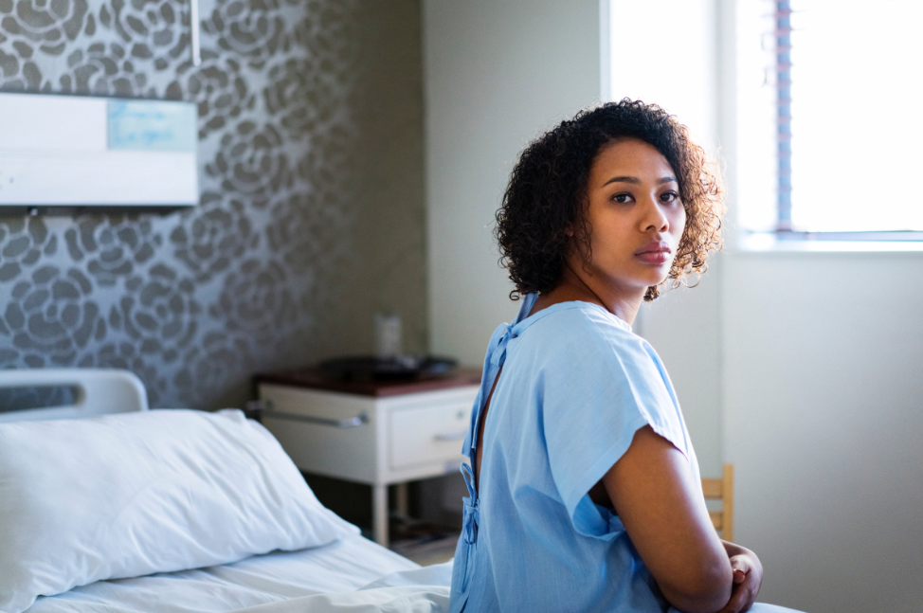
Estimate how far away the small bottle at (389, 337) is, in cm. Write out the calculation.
Endpoints: (387, 312), (387, 357)
Physical size ≈ 13.6 cm
Size in pixels = 357 − 312 = 45 px
Focal length ≈ 910 px
Depth = focal length × physical size ÷ size in pixels = 910 × 13.6 ÷ 45 = 275.0 cm
